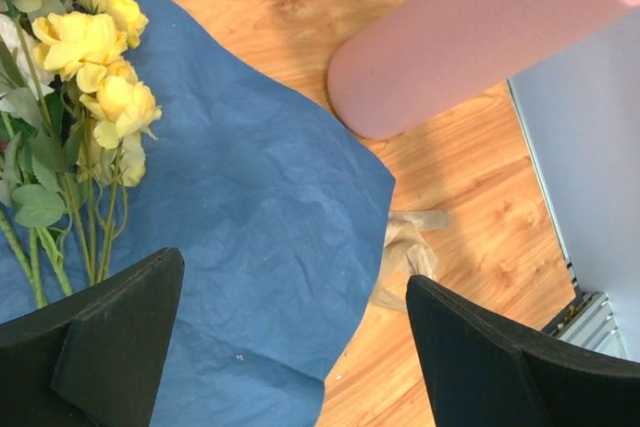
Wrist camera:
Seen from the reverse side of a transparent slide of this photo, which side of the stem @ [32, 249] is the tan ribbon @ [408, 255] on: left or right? left
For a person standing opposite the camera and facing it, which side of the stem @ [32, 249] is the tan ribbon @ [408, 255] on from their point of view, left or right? left
